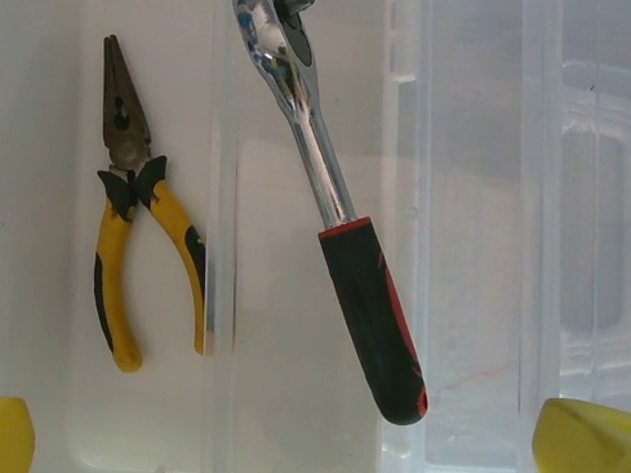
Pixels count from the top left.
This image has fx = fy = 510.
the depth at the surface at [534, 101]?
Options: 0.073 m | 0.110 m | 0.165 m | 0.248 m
0.248 m
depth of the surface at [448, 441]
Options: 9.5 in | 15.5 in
9.5 in
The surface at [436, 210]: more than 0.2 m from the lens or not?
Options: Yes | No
Yes
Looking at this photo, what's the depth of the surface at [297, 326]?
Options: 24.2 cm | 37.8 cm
24.2 cm
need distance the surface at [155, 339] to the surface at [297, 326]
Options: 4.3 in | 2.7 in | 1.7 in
2.7 in
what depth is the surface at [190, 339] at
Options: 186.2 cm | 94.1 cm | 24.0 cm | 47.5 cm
24.0 cm
